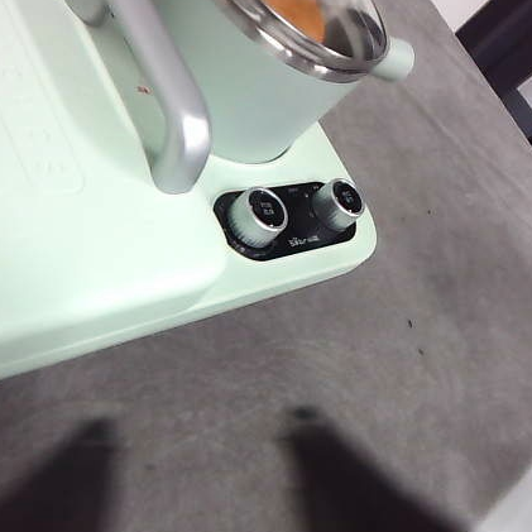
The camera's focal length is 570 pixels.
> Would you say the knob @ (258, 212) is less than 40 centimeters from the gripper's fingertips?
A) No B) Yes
B) Yes
